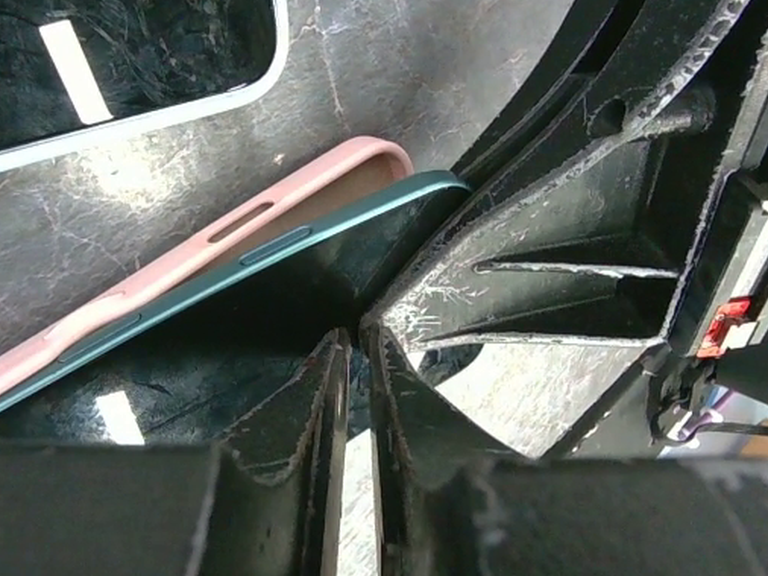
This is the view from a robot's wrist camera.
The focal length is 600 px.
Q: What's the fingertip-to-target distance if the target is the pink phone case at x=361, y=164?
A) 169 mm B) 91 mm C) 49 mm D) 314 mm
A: C)
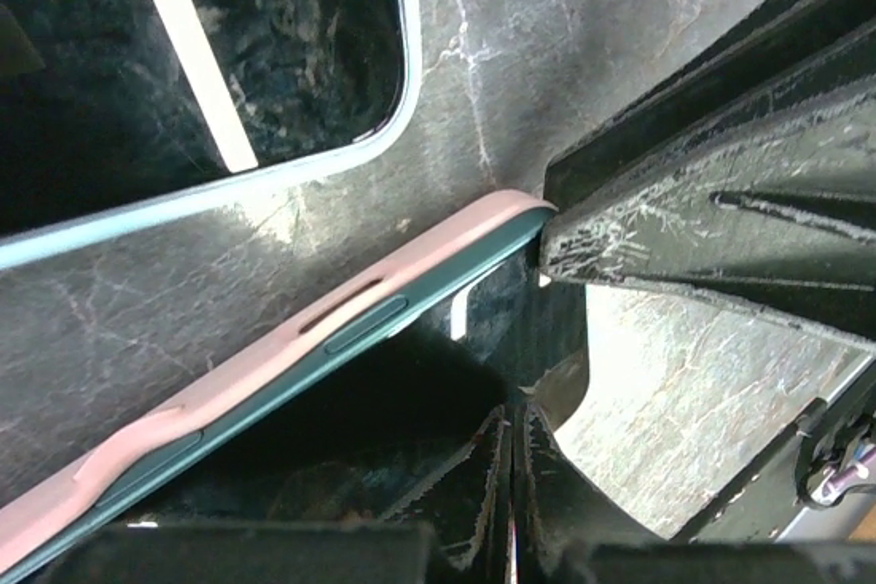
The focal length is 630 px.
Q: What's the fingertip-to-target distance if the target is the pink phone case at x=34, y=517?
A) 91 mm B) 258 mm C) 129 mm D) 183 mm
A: A)
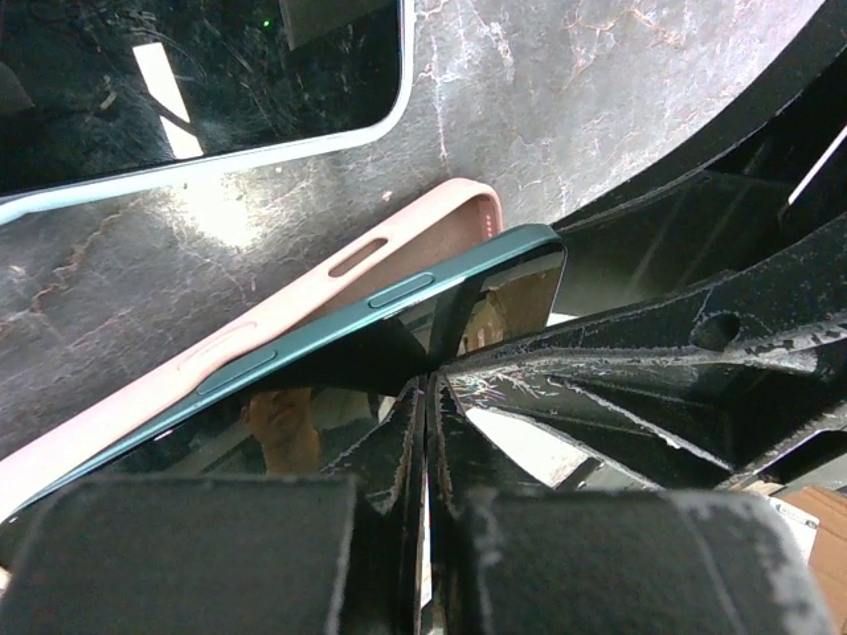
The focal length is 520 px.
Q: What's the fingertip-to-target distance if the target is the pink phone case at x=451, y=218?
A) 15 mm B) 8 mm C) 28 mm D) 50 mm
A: D)
